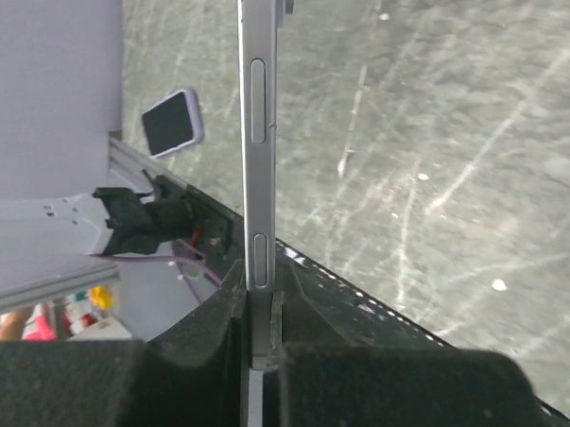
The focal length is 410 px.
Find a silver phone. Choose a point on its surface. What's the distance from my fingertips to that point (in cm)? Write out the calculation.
Where the fingertips would meet: pixel (265, 268), depth ≈ 14.9 cm
Silver phone: pixel (172, 118), depth ≈ 60.4 cm
Forward = object depth − fingertip depth = 60.4 − 14.9 = 45.5 cm
Right of the fingertips ≈ -15.5 cm
Down from the fingertips ≈ -16.3 cm
Distance = √(forward² + right² + down²) = √(45.5² + (-15.5)² + (-16.3)²) = 50.8 cm
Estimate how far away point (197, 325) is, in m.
0.085
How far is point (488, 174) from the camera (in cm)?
31.5
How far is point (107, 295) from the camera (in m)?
0.950
